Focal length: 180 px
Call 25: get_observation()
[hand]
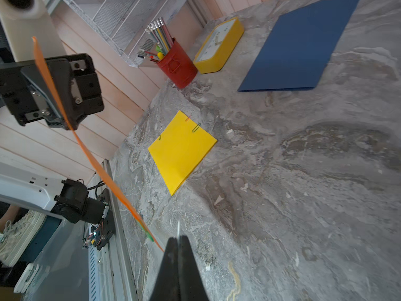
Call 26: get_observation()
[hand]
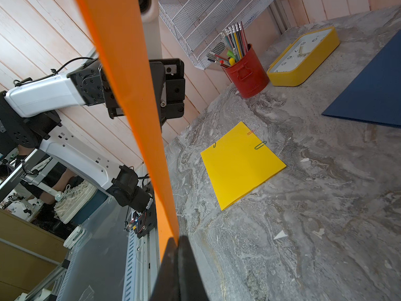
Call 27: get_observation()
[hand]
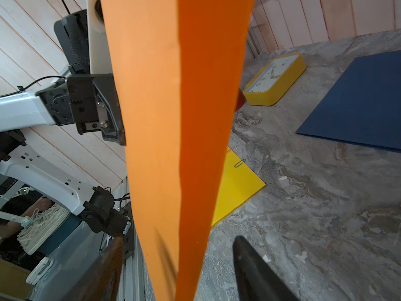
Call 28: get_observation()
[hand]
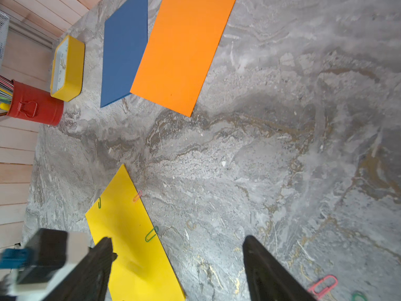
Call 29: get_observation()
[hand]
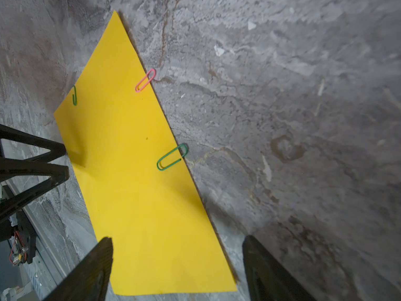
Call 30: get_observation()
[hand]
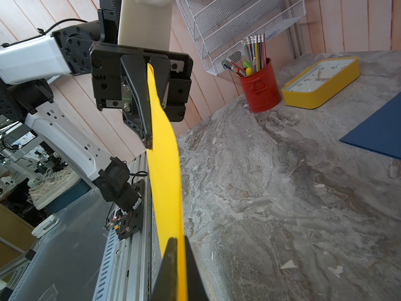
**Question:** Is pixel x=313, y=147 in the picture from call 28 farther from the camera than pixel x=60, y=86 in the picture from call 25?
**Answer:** Yes

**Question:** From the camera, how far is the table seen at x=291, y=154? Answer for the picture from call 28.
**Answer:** 7.3 inches

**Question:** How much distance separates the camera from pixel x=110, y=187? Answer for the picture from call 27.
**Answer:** 31.0 inches

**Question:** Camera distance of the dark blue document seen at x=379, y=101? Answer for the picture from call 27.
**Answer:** 12.8 inches

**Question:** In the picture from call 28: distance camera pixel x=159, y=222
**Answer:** 10.2 inches

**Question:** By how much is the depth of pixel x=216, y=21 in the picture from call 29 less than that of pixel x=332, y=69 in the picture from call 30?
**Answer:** 14.2 inches

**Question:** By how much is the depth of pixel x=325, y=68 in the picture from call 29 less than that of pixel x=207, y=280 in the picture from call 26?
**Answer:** 8.9 inches

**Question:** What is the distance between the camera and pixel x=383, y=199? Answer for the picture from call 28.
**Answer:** 6.1 inches

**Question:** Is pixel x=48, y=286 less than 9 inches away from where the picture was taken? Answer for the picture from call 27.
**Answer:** No

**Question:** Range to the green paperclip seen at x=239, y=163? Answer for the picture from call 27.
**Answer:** 16.3 inches

